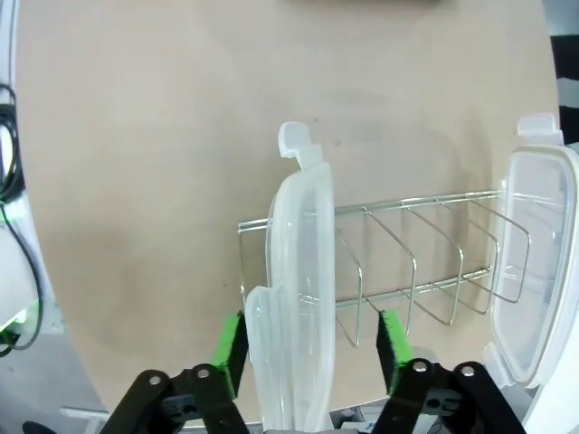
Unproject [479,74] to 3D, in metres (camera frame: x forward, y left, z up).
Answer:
(0.269, -0.193, 0.152)

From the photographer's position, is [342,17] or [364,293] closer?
[342,17]

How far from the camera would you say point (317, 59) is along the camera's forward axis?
25.1cm

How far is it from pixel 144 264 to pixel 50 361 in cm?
155.7

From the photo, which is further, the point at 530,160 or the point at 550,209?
the point at 530,160

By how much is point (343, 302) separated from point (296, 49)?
234mm

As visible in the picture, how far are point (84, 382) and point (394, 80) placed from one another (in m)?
1.758

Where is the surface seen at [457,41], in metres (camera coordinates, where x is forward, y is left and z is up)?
(0.258, -0.165, 0.180)

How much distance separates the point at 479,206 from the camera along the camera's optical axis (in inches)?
11.95

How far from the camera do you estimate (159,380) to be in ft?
0.341

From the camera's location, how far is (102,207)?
260 millimetres

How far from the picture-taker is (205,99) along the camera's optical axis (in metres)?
0.249

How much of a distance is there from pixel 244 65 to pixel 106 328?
0.284 metres

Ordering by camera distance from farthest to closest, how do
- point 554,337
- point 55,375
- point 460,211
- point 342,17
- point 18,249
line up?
1. point 55,375
2. point 18,249
3. point 460,211
4. point 342,17
5. point 554,337

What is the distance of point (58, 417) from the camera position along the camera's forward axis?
4.301 ft

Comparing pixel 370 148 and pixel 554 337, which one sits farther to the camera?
pixel 370 148

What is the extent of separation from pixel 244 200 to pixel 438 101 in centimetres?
20.1

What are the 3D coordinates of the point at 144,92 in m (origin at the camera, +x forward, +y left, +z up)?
(0.240, 0.121, 0.110)

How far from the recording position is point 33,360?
1207mm

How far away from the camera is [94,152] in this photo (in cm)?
24.7

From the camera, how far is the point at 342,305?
0.308m

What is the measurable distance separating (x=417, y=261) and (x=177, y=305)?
23.7 centimetres

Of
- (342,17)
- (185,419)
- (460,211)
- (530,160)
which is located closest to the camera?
(185,419)
